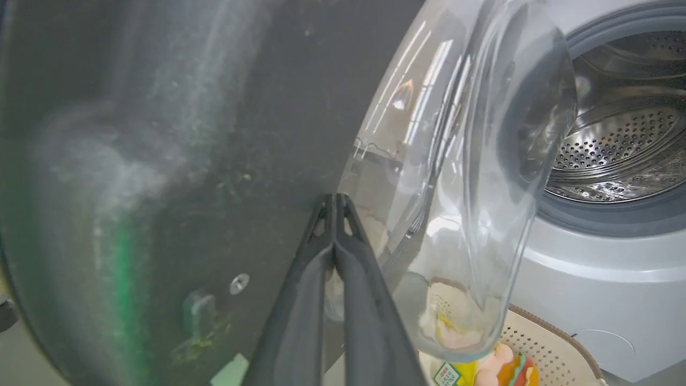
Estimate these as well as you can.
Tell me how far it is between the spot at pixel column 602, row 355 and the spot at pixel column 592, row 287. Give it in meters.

0.194

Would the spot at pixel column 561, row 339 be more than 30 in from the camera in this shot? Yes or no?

No

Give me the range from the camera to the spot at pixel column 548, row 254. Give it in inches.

18.7

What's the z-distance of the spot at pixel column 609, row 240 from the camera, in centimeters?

41.5

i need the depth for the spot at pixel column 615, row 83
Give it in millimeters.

575

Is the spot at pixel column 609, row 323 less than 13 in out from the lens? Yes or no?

No

